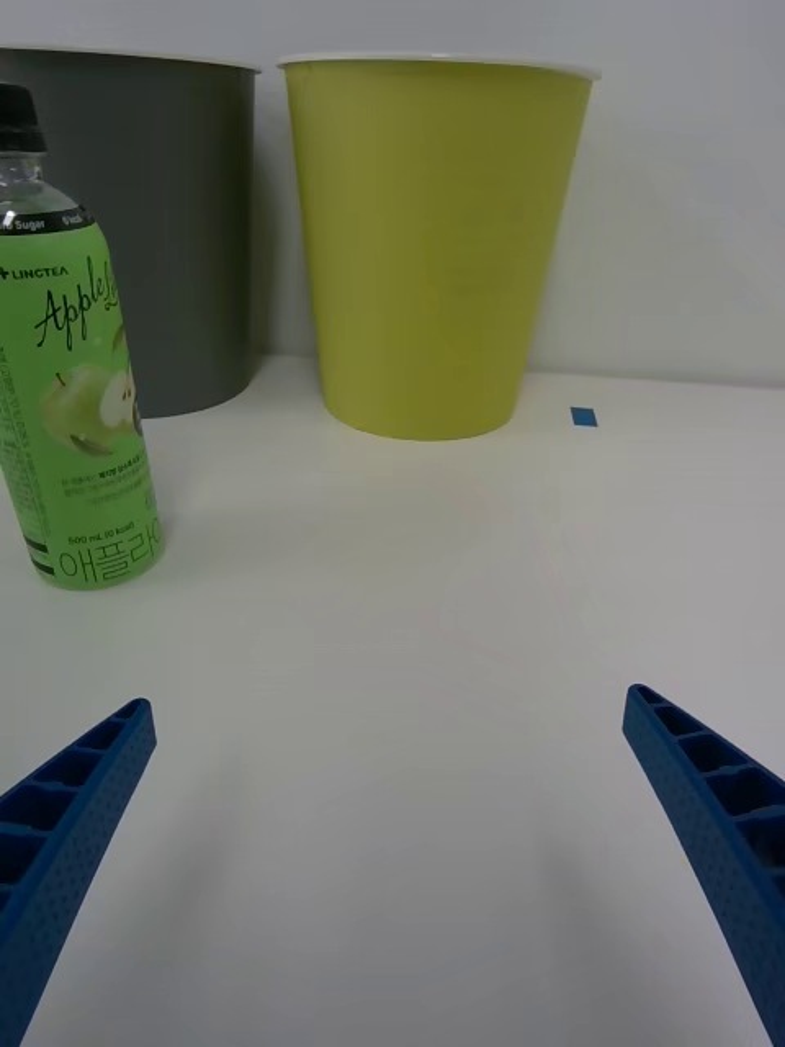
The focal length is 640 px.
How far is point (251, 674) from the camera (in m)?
0.275
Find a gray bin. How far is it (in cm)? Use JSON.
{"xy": [172, 228], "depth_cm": 42.3}
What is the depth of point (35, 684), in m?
0.265
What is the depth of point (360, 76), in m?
0.345
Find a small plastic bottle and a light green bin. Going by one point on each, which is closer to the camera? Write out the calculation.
Small plastic bottle: at (77, 352), depth ~ 25.5 cm
Light green bin: at (434, 246), depth ~ 39.3 cm
Depths: 25.5 < 39.3
Answer: small plastic bottle
